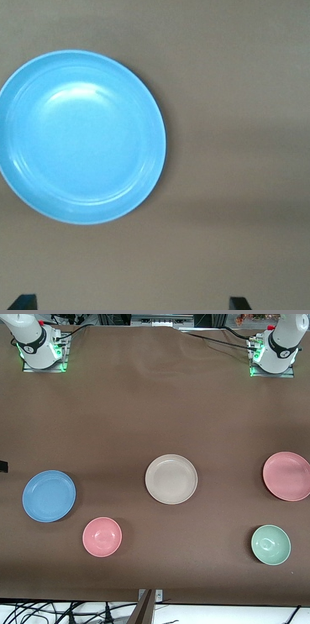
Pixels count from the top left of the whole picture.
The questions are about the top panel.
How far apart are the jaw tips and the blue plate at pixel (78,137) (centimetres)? 26 cm
